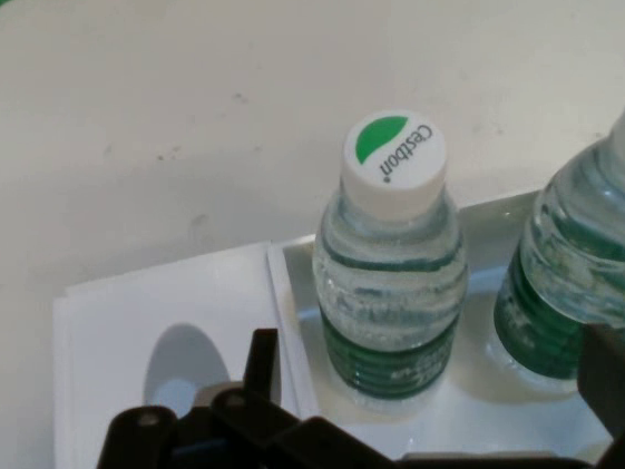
[INFO] pixel (x=202, y=269) z-depth (mm): 317
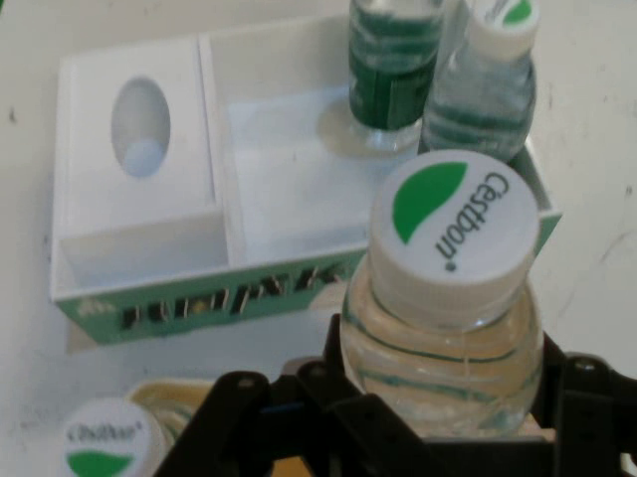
[INFO] pixel (x=231, y=381) z-depth (mm): 132
